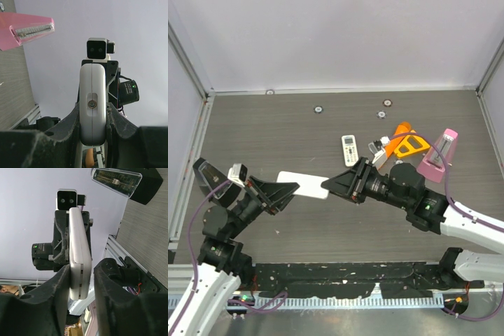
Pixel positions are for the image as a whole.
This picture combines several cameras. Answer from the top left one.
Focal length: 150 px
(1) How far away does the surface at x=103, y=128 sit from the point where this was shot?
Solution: 3.7 inches
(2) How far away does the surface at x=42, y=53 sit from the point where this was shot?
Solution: 33.2 inches
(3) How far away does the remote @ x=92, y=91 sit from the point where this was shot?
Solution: 3.8 inches
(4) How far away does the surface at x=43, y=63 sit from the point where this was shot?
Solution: 33.5 inches
